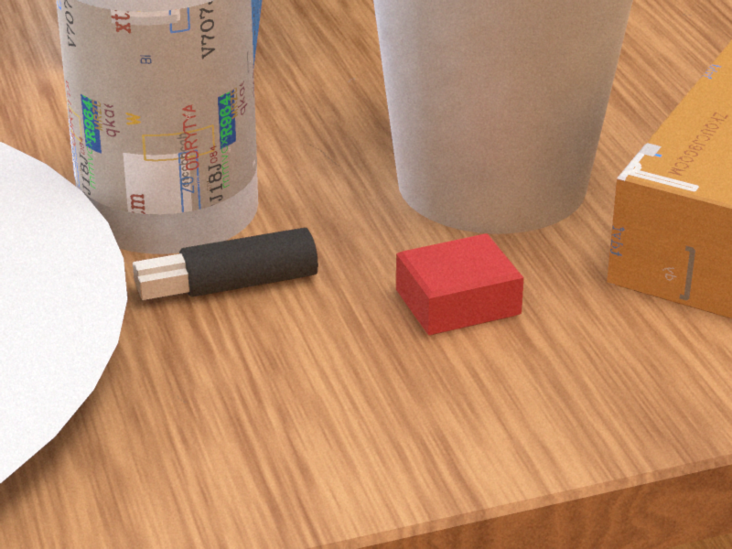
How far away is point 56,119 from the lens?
2.077 ft

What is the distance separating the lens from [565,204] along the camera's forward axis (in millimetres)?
573

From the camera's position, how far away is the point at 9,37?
0.689 meters

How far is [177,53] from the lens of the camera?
1.710 ft

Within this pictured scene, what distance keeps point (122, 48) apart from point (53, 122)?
0.120 meters

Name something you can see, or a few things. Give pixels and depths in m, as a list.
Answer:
- plug [229, 264]: 0.534 m

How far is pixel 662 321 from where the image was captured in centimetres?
52.9

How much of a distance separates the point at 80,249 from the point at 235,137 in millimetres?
60

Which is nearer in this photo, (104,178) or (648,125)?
(104,178)

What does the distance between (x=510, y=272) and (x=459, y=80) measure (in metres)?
0.061

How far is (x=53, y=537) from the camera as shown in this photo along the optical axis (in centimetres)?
44.9

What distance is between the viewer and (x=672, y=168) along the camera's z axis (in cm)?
52.8

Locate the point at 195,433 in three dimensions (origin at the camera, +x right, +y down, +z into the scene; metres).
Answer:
(-0.047, 0.044, 0.484)

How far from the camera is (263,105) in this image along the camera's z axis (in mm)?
642

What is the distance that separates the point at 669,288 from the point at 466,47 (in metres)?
0.097

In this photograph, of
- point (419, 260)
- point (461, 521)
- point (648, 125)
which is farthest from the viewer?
point (648, 125)

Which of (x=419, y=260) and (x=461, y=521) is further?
(x=419, y=260)

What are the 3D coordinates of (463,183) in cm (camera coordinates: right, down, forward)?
(3.1, -2.9, 55.9)
